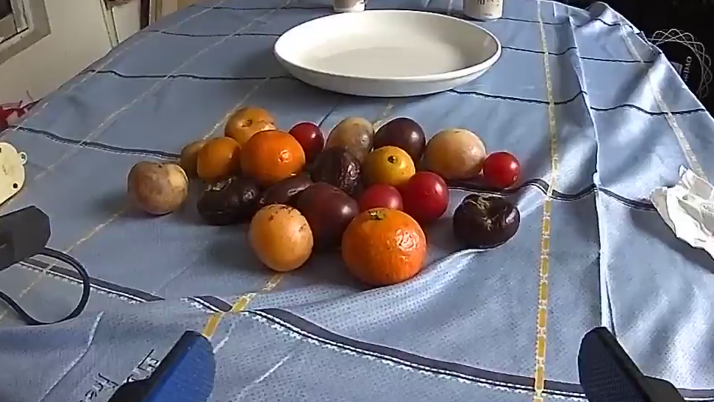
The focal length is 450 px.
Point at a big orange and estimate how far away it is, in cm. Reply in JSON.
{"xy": [382, 250], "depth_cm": 23.9}
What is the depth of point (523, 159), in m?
0.36
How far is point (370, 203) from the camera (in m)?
0.28
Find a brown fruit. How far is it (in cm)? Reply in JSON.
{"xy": [157, 187], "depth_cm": 28.4}
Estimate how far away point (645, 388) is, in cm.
7.8
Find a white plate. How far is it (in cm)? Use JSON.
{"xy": [369, 51], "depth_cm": 54.8}
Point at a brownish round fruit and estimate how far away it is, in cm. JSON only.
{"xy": [279, 230], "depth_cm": 24.4}
